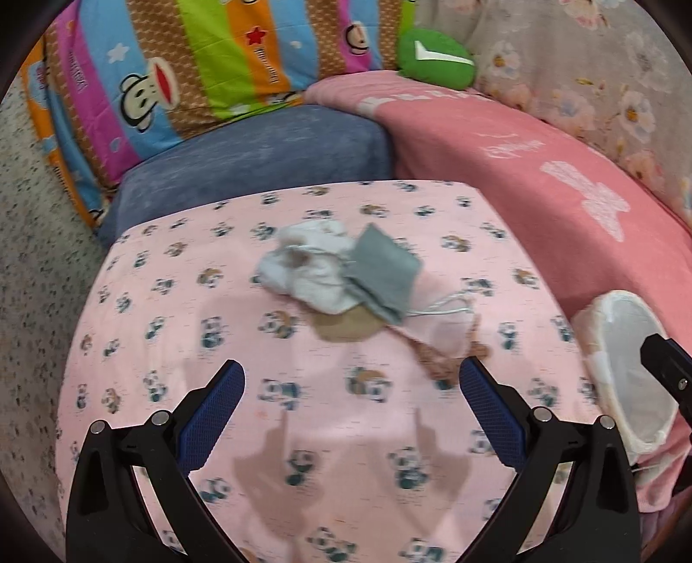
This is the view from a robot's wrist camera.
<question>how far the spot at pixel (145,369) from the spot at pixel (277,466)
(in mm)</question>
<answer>176 millimetres</answer>
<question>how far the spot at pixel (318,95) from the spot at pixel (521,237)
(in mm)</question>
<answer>786 millimetres</answer>
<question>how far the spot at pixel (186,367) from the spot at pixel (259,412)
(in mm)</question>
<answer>91 millimetres</answer>
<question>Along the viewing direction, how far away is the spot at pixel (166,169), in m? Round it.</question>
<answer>0.50 metres</answer>
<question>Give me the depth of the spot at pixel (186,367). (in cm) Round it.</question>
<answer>22 centimetres</answer>
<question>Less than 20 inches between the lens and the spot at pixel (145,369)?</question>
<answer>Yes</answer>
